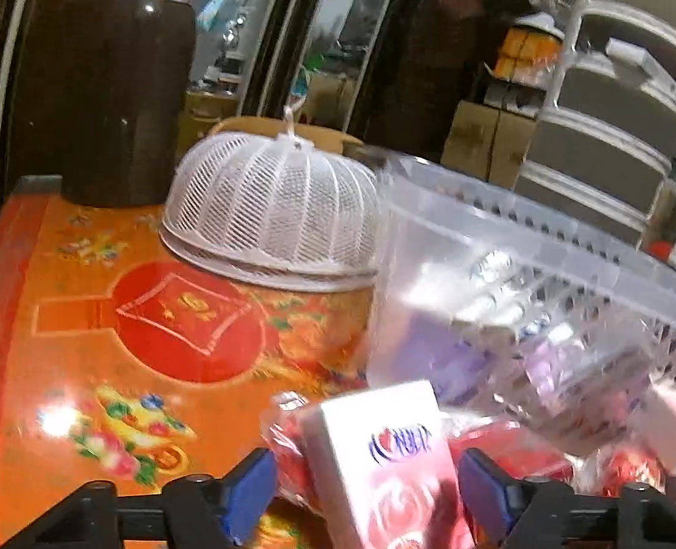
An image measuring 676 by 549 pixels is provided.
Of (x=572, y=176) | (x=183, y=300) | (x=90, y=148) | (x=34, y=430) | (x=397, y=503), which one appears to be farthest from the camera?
(x=572, y=176)

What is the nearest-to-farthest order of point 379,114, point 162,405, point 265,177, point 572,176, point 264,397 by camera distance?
point 162,405 < point 264,397 < point 265,177 < point 572,176 < point 379,114

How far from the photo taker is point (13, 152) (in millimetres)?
778

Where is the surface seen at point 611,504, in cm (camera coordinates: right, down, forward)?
(5.8, 4.7, 7.4)

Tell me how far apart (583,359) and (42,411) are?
290mm

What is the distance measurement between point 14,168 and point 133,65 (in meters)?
0.612

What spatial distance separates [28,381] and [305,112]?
2027 mm

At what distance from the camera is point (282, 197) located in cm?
36.6

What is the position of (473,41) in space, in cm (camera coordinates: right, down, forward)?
(42.2, -79.0, 130.8)

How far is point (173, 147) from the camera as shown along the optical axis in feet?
1.744

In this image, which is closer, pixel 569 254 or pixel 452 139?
pixel 569 254

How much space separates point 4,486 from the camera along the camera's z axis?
0.455 feet

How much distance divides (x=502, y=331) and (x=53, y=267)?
0.340 metres

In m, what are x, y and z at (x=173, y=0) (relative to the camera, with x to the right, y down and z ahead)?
(-0.193, -0.329, 0.436)

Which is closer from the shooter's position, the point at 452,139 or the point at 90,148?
the point at 90,148

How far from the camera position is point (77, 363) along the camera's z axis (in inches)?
9.01

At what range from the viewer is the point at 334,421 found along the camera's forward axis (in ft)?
0.480

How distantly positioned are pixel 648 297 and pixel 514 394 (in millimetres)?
94

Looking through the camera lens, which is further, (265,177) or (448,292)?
(265,177)

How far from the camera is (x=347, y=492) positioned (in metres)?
0.136

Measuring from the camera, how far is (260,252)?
36.9 centimetres

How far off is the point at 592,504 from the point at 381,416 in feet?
0.287

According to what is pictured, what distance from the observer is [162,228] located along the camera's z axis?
421mm
